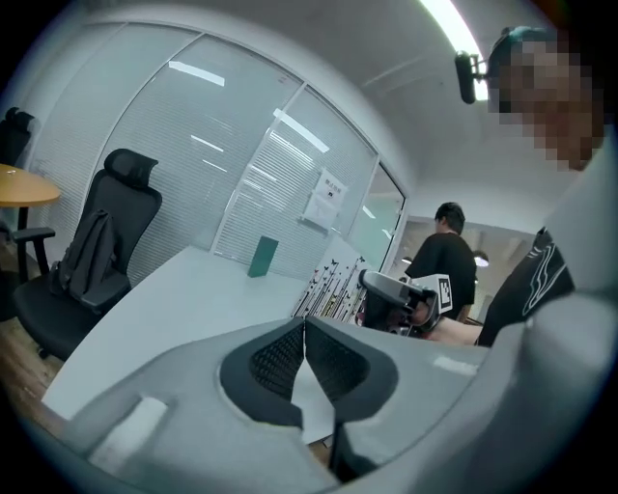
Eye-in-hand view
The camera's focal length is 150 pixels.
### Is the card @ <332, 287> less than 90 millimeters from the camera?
no

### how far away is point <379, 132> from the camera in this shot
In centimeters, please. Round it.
around 146 centimeters

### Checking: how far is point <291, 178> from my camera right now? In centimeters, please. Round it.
around 109 centimeters

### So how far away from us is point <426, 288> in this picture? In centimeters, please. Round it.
around 19 centimeters

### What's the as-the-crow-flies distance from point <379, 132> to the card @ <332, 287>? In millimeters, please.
around 2134 millimeters

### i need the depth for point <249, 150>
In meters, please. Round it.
around 0.90 meters

